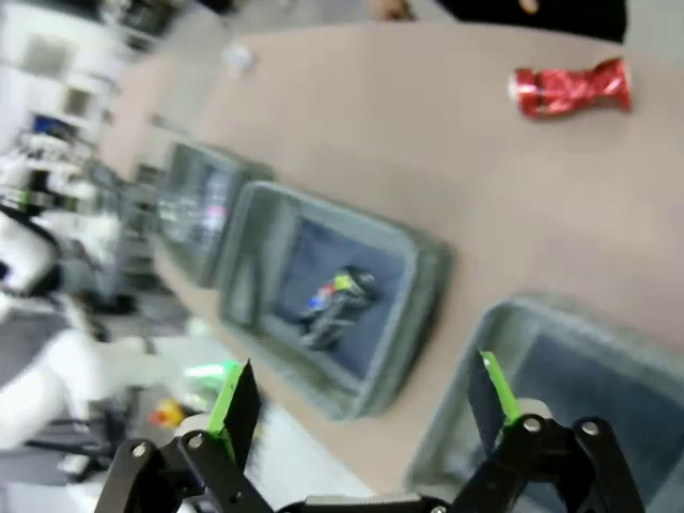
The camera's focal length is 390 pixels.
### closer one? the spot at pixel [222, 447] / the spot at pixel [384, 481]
The spot at pixel [222, 447]

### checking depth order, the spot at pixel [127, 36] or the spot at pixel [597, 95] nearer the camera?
The spot at pixel [597, 95]

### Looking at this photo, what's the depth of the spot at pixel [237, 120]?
74.1 centimeters

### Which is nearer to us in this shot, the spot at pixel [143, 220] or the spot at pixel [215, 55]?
The spot at pixel [143, 220]

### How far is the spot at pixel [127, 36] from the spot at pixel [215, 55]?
293.5 centimeters

